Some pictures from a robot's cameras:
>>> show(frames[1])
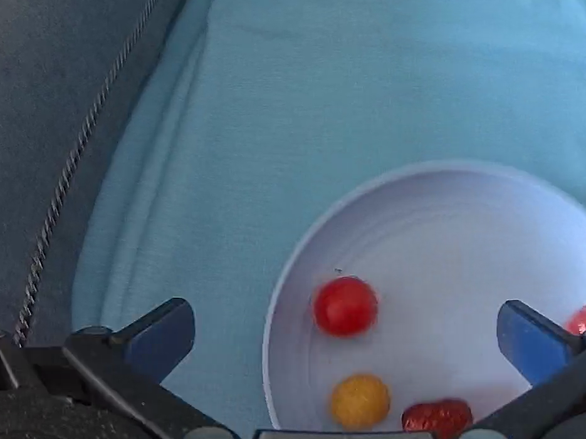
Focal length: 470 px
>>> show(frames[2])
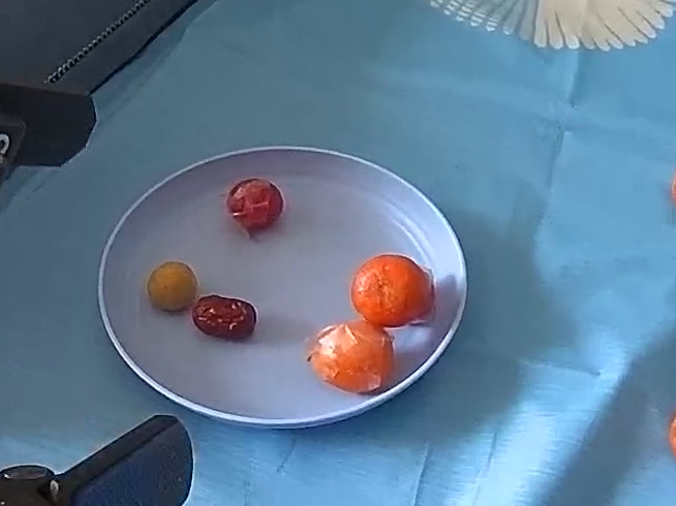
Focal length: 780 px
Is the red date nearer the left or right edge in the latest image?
Left
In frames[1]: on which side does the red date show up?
Right
